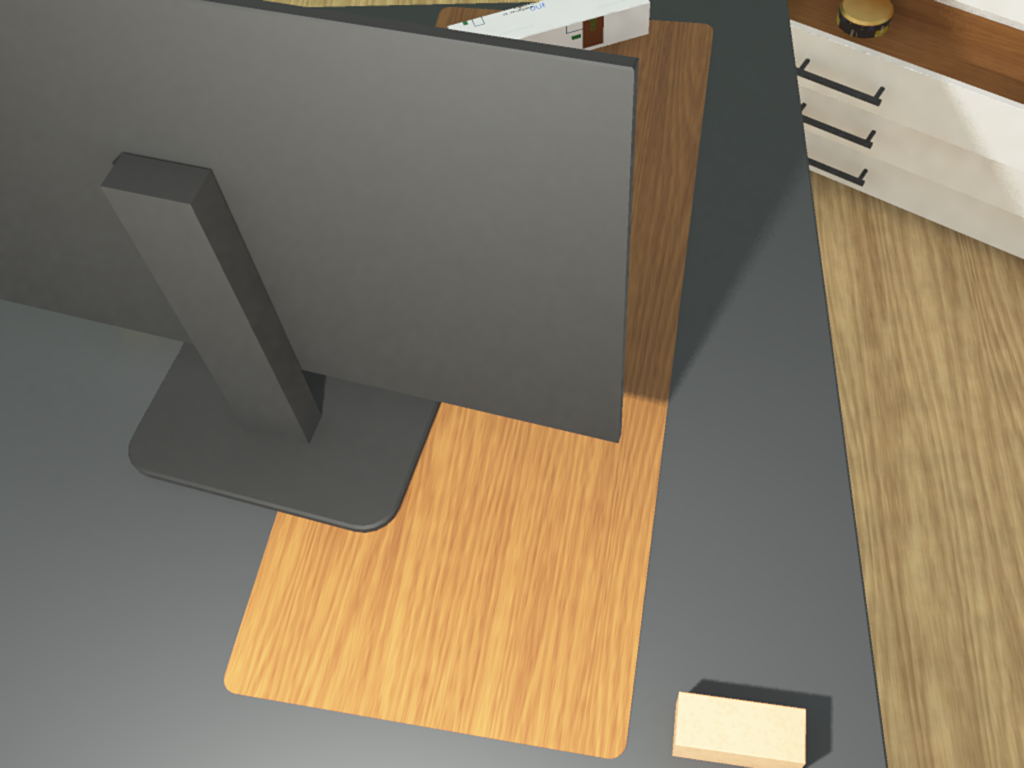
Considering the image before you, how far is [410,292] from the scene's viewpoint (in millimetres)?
609

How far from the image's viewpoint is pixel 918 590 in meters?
1.463

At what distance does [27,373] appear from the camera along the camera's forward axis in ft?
2.774

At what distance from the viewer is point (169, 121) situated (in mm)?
540

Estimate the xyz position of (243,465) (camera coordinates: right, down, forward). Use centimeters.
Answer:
(-20.1, 6.1, 77.5)

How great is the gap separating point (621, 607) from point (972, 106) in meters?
1.129

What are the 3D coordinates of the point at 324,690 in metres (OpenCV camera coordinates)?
(-0.125, 0.205, 0.692)

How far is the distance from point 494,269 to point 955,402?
126.6 centimetres

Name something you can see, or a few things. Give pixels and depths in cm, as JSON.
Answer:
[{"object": "box", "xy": [739, 732], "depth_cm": 63.0}]

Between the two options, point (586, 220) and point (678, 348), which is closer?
point (586, 220)

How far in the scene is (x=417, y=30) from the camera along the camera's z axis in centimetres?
44.0

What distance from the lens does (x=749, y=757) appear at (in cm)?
62.8

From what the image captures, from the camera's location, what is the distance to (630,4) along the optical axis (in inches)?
38.31

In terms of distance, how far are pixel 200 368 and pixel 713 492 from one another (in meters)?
0.410

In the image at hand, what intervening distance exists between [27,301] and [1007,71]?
58.79 inches

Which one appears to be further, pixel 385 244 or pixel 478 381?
pixel 478 381

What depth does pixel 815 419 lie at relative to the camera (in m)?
0.775

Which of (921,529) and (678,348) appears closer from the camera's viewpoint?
(678,348)
